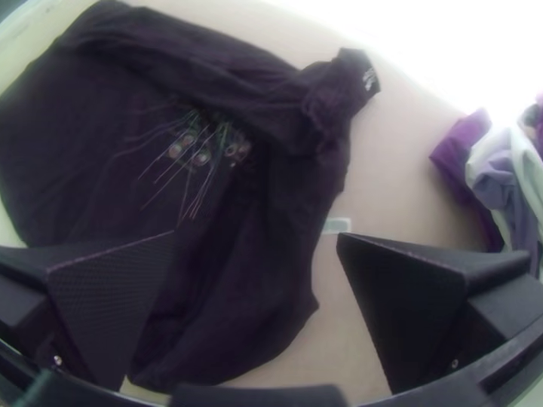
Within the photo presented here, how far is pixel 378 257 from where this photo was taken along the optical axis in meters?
0.08

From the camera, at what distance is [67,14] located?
1.109ft

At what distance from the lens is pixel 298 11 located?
0.38 metres

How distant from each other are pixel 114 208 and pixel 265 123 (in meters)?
0.18

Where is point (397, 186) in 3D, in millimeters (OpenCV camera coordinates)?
(148, -17, 280)

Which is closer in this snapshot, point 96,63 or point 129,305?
point 129,305

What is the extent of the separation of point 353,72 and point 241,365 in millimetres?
330

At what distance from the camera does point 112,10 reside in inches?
12.88

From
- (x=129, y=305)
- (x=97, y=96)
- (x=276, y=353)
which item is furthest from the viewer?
(x=97, y=96)

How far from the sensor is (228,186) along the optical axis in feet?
0.81

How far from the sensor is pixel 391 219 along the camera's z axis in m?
0.27

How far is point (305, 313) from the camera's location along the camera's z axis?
214 millimetres

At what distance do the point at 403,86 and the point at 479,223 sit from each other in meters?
0.24

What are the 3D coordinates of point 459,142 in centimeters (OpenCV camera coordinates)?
(24.3, -7.0, 26.1)

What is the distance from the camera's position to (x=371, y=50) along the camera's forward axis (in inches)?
14.21

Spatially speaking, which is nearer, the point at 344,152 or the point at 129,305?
the point at 129,305

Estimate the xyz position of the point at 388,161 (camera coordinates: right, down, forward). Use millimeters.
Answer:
(143, -48, 290)

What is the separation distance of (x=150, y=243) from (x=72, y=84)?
37.2cm

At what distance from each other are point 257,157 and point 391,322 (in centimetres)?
21.2

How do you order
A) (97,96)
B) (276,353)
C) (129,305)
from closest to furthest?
(129,305), (276,353), (97,96)

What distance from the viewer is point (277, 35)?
1.128ft

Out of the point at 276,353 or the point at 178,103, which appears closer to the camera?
the point at 276,353

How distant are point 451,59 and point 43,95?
79.3 cm
